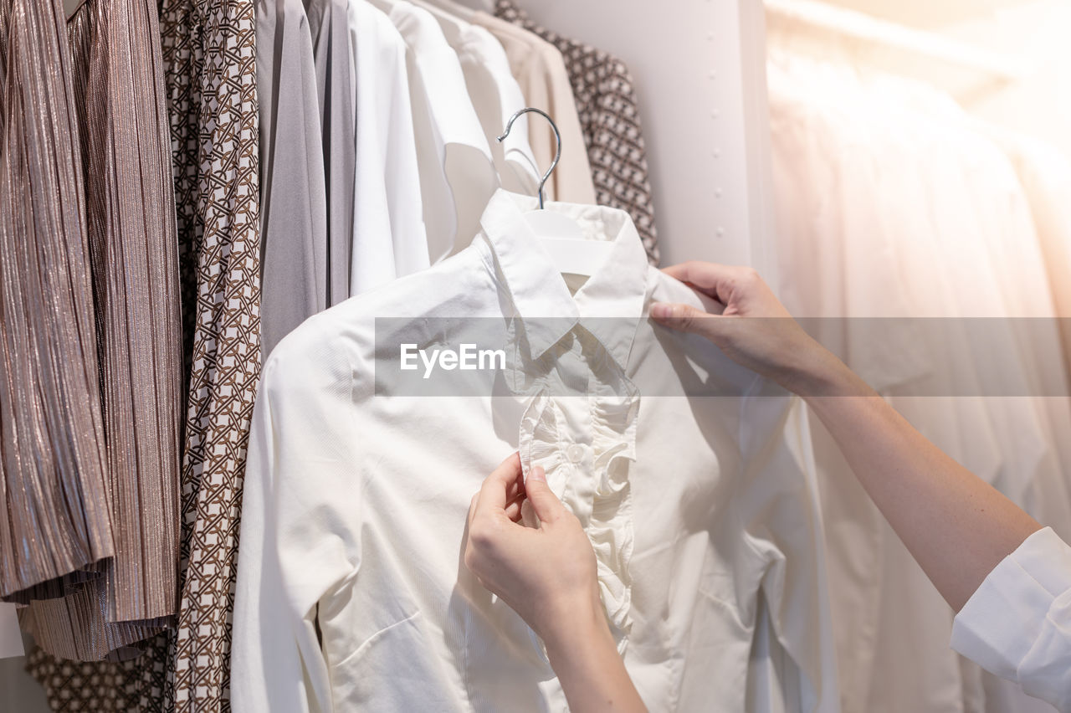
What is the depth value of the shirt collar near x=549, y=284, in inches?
about 32.2 inches

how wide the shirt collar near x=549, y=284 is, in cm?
about 15.0 centimetres

